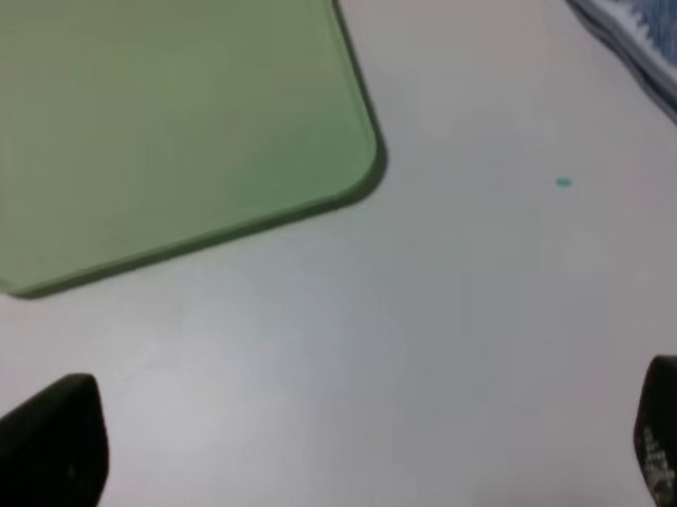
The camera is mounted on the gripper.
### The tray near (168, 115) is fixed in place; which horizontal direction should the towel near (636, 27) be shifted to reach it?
Left.

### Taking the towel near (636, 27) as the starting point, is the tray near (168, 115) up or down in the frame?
Down.

